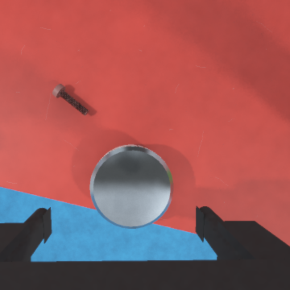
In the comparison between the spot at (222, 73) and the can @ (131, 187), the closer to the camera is the can @ (131, 187).
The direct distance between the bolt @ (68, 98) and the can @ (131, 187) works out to 11.6 centimeters.
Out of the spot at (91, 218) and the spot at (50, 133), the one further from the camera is the spot at (91, 218).
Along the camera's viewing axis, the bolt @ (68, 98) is 22.8 centimeters out.
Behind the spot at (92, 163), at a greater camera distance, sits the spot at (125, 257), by 93.0 centimeters.
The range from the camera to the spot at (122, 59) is 24.3 centimeters.
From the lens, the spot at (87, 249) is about 115.2 centimeters away.
